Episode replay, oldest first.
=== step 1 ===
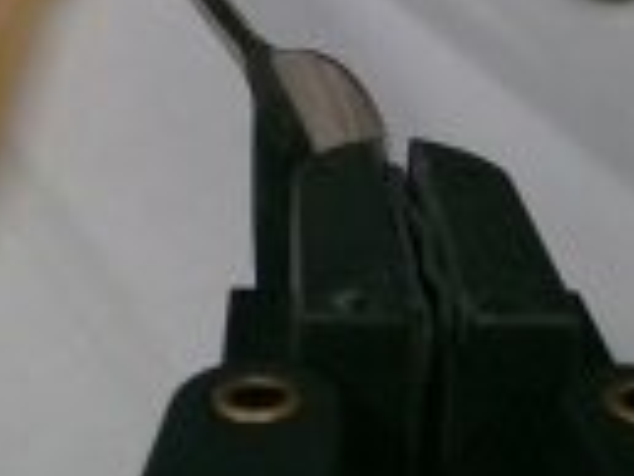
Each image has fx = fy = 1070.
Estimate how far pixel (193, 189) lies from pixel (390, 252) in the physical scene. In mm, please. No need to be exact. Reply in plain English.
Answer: It comes to 126 mm.
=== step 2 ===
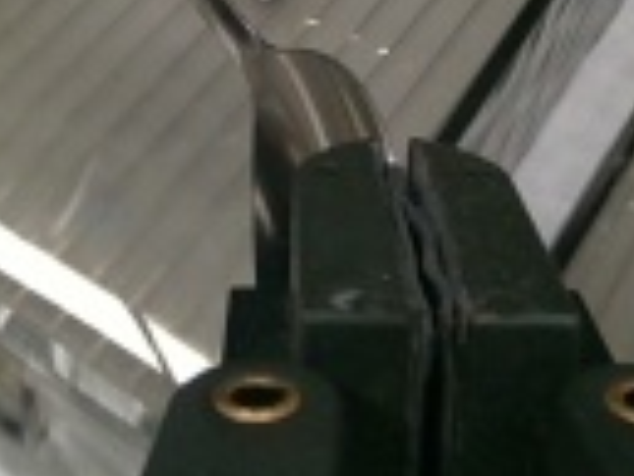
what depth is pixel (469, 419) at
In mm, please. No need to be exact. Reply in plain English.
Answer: 77 mm, roughly.
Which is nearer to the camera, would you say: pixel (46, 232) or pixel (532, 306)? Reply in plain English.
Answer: Closer: pixel (532, 306)
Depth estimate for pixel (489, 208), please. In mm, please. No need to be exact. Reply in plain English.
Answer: I'd estimate 90 mm.
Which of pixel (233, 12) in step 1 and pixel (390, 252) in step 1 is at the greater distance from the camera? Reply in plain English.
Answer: That's pixel (233, 12) in step 1.
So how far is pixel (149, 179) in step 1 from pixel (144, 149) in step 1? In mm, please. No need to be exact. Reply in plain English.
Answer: Roughly 7 mm in a straight line.
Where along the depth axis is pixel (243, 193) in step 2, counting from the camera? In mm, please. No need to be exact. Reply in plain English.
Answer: Somewhere near 234 mm.
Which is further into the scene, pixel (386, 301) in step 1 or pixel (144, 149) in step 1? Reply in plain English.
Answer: Pixel (144, 149) in step 1.
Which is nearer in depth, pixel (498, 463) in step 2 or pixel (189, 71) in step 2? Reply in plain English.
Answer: Pixel (498, 463) in step 2, by the look of it.
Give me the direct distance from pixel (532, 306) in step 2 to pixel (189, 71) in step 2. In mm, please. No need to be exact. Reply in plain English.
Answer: 187 mm
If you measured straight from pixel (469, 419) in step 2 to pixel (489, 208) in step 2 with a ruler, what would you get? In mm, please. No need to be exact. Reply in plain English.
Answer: Looks like 21 mm.
